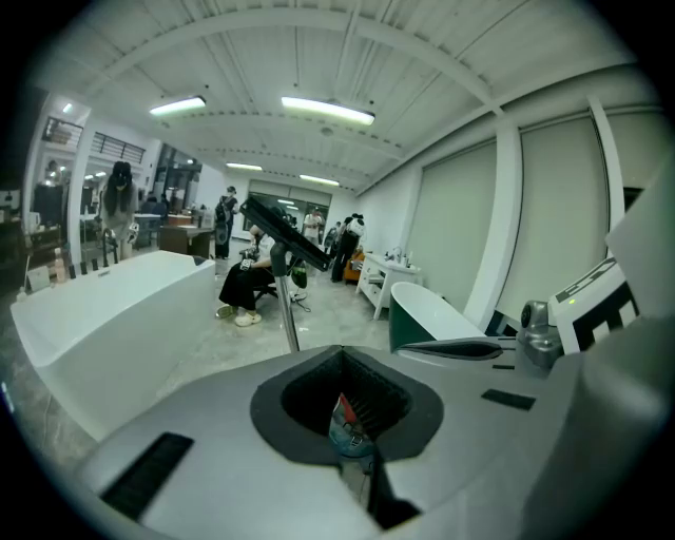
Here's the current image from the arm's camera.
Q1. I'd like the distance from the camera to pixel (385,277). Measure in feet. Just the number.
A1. 6.7

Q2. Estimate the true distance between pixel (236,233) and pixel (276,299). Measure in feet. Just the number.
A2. 13.5

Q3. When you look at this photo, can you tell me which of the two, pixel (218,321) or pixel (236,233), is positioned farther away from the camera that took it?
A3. pixel (236,233)

